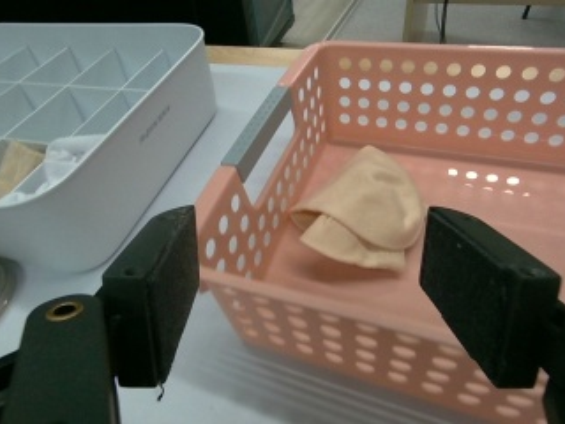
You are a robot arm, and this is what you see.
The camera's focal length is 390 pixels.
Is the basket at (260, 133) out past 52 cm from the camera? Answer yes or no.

No

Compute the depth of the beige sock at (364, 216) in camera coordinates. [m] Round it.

0.23 m

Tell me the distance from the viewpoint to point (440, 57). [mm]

257 mm

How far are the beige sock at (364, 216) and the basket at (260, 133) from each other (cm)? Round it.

8 cm

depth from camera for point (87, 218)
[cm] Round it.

24 cm

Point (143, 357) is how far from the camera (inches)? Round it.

3 in

